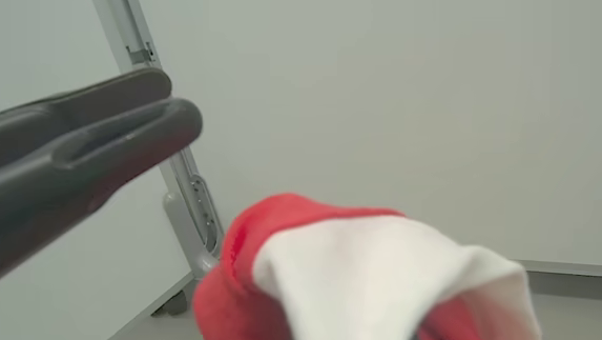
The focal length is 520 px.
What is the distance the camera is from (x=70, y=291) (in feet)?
2.750

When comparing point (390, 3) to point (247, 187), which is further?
point (247, 187)

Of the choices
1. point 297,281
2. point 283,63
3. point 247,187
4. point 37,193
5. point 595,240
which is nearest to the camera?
point 297,281

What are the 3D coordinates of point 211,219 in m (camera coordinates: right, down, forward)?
(-0.196, 0.111, 1.137)

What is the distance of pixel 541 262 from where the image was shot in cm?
80.2

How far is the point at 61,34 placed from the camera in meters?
0.834

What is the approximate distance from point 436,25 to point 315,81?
0.222 metres

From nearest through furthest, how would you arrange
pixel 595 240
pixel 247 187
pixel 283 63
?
pixel 595 240, pixel 283 63, pixel 247 187

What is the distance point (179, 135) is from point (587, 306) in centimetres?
84.4

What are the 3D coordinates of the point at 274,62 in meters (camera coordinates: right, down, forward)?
(-0.044, -0.179, 0.909)

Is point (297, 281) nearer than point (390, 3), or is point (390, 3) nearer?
point (297, 281)

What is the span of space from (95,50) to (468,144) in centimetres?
61.5

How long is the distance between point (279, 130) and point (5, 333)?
54.6 cm

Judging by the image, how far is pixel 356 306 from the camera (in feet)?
0.273

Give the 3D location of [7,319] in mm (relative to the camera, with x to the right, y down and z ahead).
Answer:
(-434, 222, 759)

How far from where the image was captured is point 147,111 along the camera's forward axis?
13.3cm

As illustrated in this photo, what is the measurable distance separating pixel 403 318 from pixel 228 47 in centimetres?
90.5

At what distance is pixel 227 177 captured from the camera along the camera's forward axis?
42.23 inches

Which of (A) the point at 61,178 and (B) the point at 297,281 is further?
(A) the point at 61,178

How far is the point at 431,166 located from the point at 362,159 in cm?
12.1

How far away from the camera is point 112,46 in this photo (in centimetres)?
90.7

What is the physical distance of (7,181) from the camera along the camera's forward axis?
118mm

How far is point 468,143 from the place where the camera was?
79.1 centimetres
